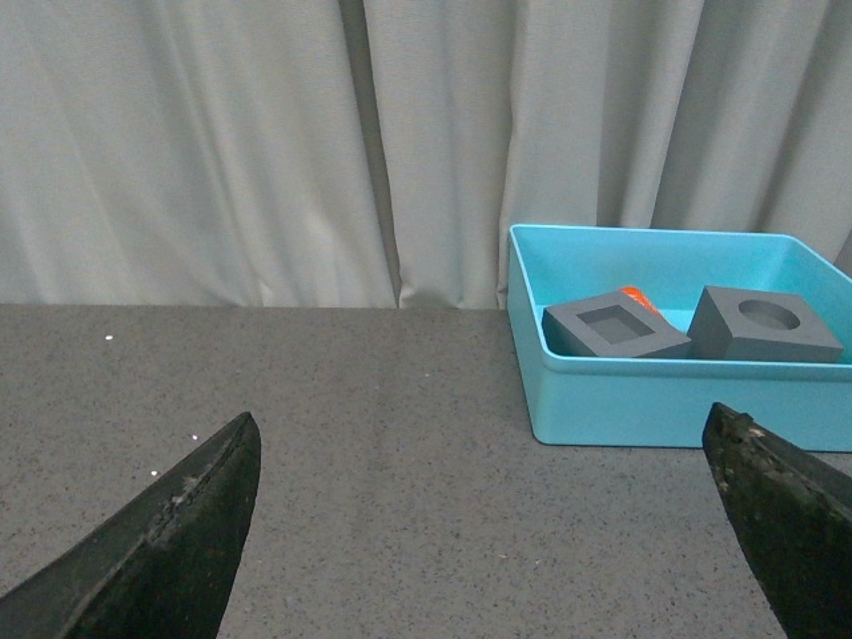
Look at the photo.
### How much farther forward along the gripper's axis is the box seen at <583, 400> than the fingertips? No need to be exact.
approximately 0.25 m

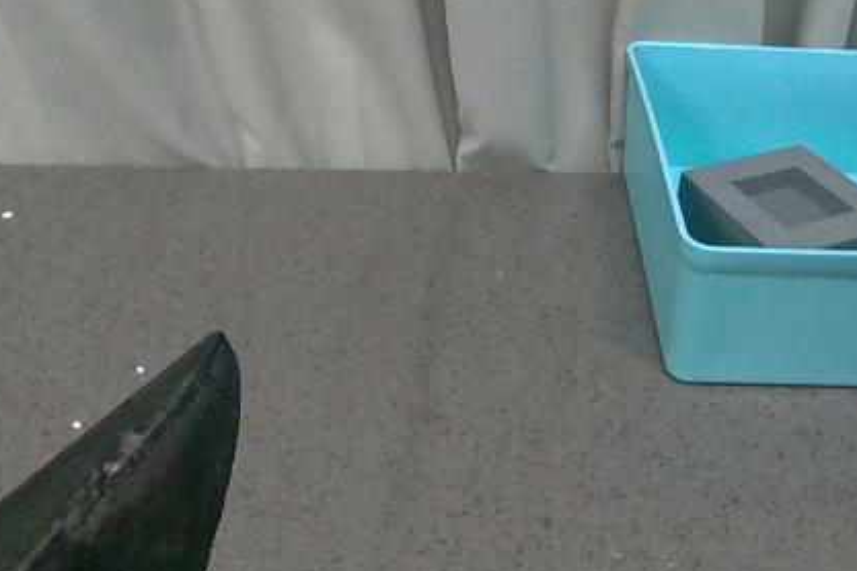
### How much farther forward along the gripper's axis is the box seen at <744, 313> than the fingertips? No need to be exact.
approximately 0.25 m

